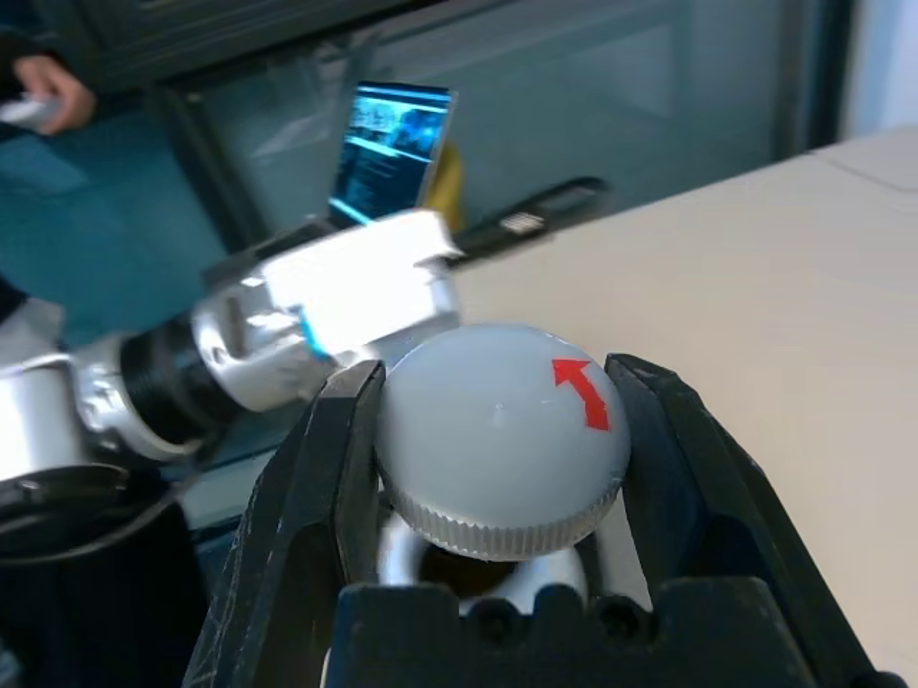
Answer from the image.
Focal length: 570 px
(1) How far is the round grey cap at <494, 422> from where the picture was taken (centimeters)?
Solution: ~10.6cm
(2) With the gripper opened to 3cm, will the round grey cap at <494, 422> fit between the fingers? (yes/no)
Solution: No
